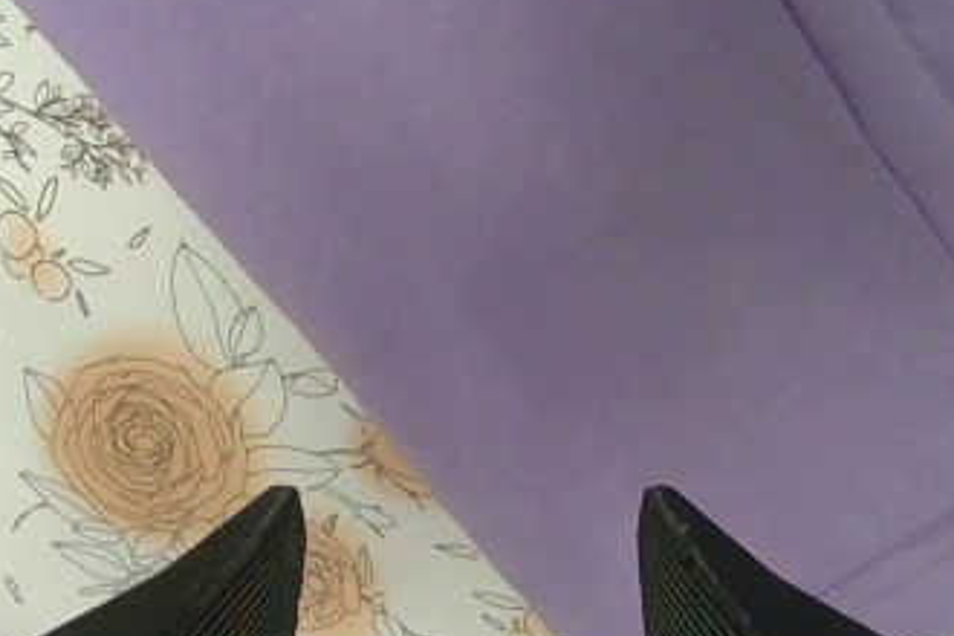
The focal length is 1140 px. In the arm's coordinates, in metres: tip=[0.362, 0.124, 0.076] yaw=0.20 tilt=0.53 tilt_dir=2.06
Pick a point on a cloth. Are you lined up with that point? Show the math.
Cloth: pixel (819, 93)
Spot straight below the gripper: (528, 347)
Offset right in the picture: about 0.046 m
Offset up in the picture: about 0.047 m
Picture right, in the arm's axes = (cos(yaw), sin(yaw)) = (cos(0.20), sin(0.20)) = (0.980, 0.199)
Picture up, in the arm's axes = (-sin(yaw), cos(yaw)) = (-0.199, 0.980)
Move = offset right * picture right + offset up * picture up = 0.046 * (0.980, 0.199) + 0.047 * (-0.199, 0.980) = (0.036, 0.055) m
Goal = tip + move = (0.362, 0.124) + (0.036, 0.055) = (0.398, 0.179) m
Length of the move = sqrt(0.036^2 + 0.055^2) = 0.066 m
Lined up (within 0.02 m)? 0.066 >= 0.02, so no
